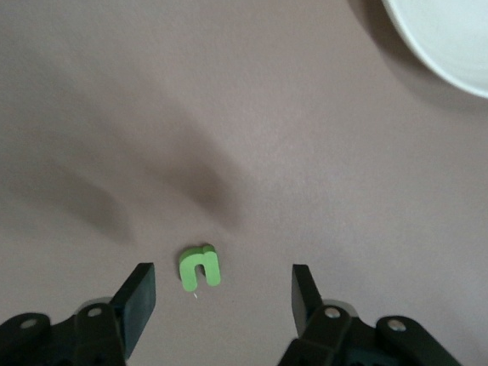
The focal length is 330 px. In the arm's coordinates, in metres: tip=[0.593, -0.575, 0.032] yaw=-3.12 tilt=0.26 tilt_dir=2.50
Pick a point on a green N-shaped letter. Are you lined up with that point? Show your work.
Green N-shaped letter: pixel (203, 255)
Spot straight below the gripper: (213, 255)
Offset right in the picture ~ -0.006 m
Offset up in the picture ~ 0.001 m
Picture right, in the arm's axes = (cos(yaw), sin(yaw)) = (cos(-3.12), sin(-3.12)) = (-1.000, -0.022)
Picture up, in the arm's axes = (-sin(yaw), cos(yaw)) = (0.022, -1.000)
Move = offset right * picture right + offset up * picture up = -0.006 * (-1.000, -0.022) + 0.001 * (0.022, -1.000) = (0.006, -0.001) m
Target = tip + move = (0.593, -0.575) + (0.006, -0.001) = (0.599, -0.576) m
Distance to move = sqrt(0.006**2 + (-0.001)**2) = 0.006 m
Lined up (within 0.02 m)? 0.006 < 0.02, so yes
